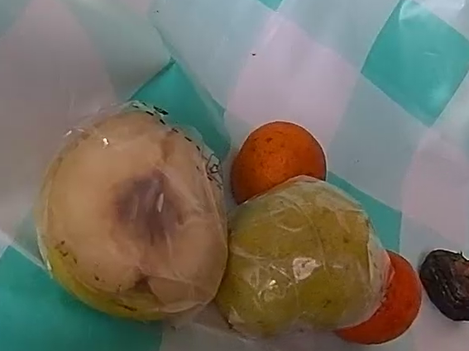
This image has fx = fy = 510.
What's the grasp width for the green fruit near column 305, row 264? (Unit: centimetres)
~5.2 cm
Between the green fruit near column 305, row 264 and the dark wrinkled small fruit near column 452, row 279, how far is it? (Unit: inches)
~4.4 in
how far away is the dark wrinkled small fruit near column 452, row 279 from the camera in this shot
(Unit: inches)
~9.2 in
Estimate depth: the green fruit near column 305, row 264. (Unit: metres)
~0.156 m
